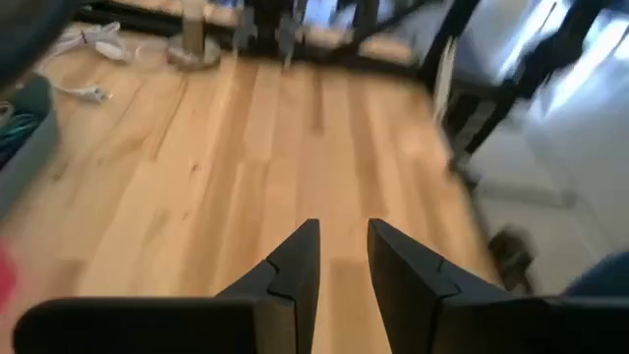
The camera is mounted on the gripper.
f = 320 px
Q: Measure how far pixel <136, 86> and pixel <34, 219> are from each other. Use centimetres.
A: Best guess: 26.8 cm.
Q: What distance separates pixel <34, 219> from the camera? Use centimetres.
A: It's about 35.8 cm away.
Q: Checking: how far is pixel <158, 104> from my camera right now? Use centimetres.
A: Looks like 51.4 cm.
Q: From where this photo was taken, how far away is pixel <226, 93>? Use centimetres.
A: 56.7 cm from the camera.
